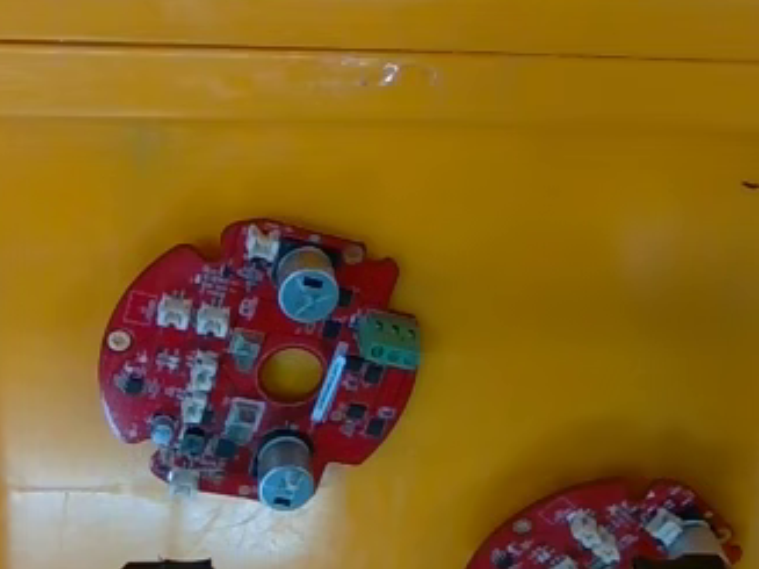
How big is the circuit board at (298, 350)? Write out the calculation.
Physical span ≈ 9.1 cm
Edge pixels: (101, 382), (415, 332)
Apparent span = √((415 - 101)² + (382 - 332)²) = 318 px
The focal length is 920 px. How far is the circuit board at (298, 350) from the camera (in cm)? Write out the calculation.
Depth = focal length × physical span / apparent span = 920 × 9.1 / 318 = 26.3 cm
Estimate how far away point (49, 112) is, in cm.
18.7
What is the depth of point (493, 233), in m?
0.267
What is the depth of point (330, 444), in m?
0.280
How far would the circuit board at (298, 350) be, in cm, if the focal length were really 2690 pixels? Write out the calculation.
Depth = focal length × physical span / apparent span = 2690 × 9.1 / 318 = 77.0 cm
